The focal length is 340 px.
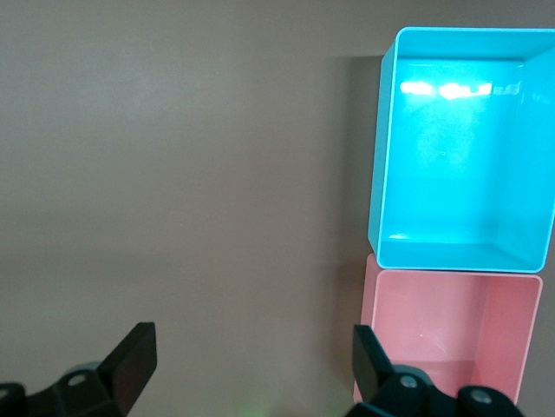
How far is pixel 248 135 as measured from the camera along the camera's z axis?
551mm

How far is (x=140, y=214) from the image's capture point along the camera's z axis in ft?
1.920

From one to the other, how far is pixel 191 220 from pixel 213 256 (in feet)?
0.250

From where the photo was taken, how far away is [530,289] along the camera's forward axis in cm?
50.4

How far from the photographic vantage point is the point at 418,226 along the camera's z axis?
1.896ft

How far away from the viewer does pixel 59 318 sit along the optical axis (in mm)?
633

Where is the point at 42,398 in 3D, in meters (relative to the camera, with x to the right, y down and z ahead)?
(-0.074, 0.059, 0.104)

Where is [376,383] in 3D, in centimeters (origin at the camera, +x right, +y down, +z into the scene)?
(3.3, 5.9, 11.4)

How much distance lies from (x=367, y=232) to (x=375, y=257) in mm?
59

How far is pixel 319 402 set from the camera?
25.92 inches

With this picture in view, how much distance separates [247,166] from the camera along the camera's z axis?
56.3 cm

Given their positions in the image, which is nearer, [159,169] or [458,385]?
[159,169]

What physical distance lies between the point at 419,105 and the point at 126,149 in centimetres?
48.7

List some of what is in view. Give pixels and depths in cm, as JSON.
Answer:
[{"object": "blue bin", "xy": [459, 147], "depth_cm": 54.7}, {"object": "pink bin", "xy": [451, 322], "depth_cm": 61.2}]

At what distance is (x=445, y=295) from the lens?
0.600 metres

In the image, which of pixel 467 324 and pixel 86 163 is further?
pixel 467 324

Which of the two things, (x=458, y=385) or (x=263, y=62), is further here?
(x=458, y=385)

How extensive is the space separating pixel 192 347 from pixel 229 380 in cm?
10.0
